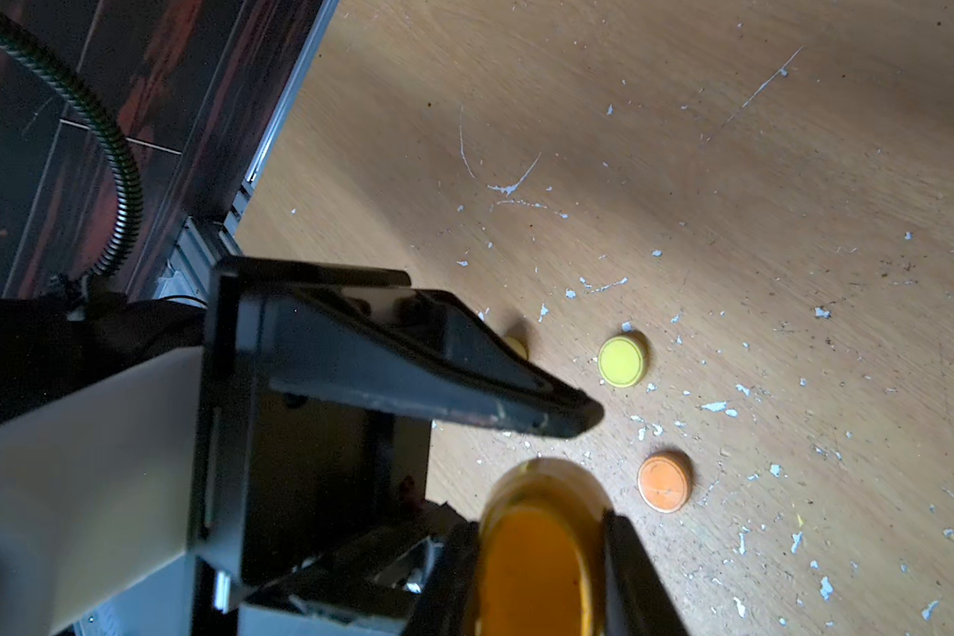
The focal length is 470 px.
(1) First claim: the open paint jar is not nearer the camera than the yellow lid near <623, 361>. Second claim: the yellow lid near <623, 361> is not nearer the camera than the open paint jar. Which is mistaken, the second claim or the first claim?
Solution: the first claim
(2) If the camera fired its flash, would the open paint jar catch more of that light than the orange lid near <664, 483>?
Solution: yes
